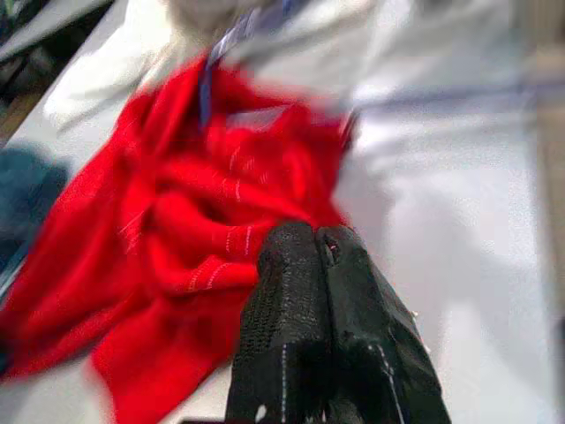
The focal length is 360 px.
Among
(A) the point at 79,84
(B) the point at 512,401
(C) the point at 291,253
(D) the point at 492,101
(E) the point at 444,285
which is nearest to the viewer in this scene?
(C) the point at 291,253

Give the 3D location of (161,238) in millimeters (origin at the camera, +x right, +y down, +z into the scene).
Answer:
(-67, 12, 196)

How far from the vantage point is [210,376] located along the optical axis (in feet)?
0.599

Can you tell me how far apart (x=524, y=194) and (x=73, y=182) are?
0.919 feet

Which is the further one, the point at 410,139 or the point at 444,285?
the point at 410,139

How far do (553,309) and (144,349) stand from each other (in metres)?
0.199

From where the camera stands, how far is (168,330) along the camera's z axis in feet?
0.646

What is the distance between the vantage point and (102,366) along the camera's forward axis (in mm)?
206

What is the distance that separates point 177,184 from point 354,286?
15.9 centimetres

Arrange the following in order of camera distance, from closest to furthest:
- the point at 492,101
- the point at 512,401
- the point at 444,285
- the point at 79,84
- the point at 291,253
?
the point at 291,253, the point at 512,401, the point at 444,285, the point at 492,101, the point at 79,84

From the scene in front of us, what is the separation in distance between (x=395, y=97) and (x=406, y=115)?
0.021 meters

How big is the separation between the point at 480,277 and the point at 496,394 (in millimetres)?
47

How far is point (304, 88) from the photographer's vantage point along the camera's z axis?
0.932 feet

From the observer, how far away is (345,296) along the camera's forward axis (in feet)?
0.206

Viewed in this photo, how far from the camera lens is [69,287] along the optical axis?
227mm

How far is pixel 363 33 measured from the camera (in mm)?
290

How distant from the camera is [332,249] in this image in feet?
0.245

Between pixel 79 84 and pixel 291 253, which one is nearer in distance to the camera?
pixel 291 253

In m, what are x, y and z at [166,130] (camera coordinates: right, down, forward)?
(-0.077, -0.057, 0.234)

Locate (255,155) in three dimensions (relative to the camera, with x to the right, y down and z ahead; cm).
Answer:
(-1.3, -3.1, 18.1)

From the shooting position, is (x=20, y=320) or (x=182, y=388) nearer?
(x=182, y=388)

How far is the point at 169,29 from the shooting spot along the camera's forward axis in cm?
39.9

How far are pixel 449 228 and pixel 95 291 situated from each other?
21.2 cm
